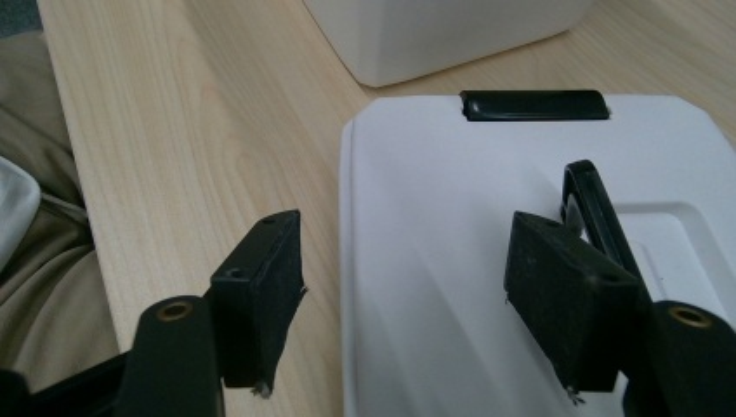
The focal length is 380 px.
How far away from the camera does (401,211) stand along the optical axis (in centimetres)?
14.4

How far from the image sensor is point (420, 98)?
0.170 meters

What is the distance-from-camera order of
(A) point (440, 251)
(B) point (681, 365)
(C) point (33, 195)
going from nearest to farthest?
(B) point (681, 365) < (A) point (440, 251) < (C) point (33, 195)

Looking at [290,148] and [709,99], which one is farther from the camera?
[709,99]

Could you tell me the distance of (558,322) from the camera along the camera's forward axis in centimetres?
7.7

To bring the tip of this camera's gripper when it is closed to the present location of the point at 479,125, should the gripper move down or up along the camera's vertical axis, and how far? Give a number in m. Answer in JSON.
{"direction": "up", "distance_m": 0.045}

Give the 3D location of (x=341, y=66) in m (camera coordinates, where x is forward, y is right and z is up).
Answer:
(0.214, -0.015, 0.081)

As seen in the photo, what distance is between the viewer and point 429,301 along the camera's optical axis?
129 millimetres

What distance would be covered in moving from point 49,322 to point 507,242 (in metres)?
0.251

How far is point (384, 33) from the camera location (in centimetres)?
17.1

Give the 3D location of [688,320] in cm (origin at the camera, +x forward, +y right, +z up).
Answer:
(6.3, 5.4, -1.8)

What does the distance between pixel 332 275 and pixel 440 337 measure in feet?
0.178

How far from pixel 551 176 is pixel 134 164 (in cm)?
18.7

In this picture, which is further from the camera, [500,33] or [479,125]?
[500,33]

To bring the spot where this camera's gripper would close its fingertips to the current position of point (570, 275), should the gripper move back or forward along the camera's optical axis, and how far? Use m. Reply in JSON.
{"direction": "back", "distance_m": 0.039}

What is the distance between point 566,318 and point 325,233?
4.33 inches

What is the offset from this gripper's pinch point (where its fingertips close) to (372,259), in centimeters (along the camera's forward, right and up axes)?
(2.2, -0.7, -1.0)

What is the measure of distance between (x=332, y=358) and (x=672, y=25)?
307 millimetres

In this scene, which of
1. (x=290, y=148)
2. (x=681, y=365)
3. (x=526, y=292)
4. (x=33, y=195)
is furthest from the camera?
(x=33, y=195)

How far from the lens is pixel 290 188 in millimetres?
177

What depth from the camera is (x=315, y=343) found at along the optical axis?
0.479 ft

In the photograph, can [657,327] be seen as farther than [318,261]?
No

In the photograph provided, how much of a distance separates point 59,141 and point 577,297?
0.371 meters

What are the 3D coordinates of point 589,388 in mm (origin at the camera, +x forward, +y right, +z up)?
(72, 43, -34)

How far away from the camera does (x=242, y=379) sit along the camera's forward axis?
0.073 metres

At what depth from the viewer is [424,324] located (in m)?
0.125

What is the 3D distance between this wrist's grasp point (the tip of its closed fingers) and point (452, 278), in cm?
3.3
